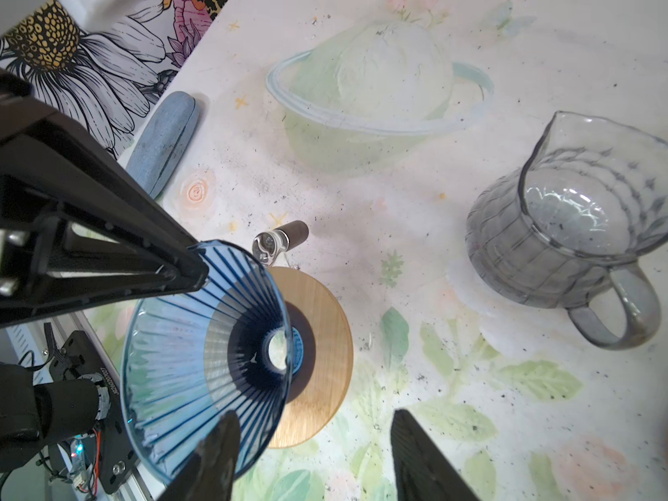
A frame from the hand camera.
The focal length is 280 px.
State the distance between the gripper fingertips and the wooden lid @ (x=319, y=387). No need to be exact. 7 cm away.
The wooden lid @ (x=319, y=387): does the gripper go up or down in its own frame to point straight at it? Shift down.
